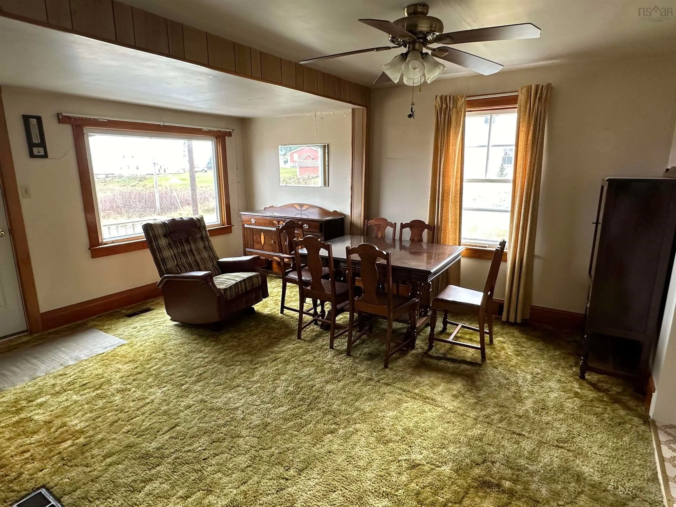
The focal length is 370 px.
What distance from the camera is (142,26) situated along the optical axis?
2166 mm

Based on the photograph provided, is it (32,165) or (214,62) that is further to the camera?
(32,165)

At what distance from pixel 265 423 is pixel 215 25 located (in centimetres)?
254

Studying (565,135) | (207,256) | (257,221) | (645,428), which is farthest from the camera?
(257,221)

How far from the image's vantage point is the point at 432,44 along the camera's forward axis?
7.90 feet

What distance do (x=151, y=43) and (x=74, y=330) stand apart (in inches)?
114

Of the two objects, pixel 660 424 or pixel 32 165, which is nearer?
pixel 660 424

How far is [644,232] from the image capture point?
2.46m

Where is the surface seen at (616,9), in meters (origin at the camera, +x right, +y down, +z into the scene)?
(1.62, -1.42, 2.17)

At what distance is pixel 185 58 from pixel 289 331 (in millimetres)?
2403

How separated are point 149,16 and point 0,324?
312 cm

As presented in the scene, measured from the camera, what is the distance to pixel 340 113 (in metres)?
4.75

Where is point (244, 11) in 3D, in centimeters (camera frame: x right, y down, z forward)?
(-55, -143, 220)

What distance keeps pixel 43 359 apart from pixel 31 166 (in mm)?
1815

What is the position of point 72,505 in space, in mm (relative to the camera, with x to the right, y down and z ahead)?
(-1258, 1193, 1766)

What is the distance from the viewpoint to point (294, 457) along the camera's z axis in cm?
203

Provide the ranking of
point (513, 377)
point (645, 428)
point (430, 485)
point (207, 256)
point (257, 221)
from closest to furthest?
point (430, 485) < point (645, 428) < point (513, 377) < point (207, 256) < point (257, 221)

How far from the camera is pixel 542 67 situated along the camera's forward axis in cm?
343

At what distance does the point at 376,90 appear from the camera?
172 inches

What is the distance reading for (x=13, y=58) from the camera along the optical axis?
7.88ft

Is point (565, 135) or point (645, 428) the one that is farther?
point (565, 135)

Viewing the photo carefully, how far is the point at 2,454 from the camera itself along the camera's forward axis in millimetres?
2084

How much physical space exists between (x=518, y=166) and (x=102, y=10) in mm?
3426
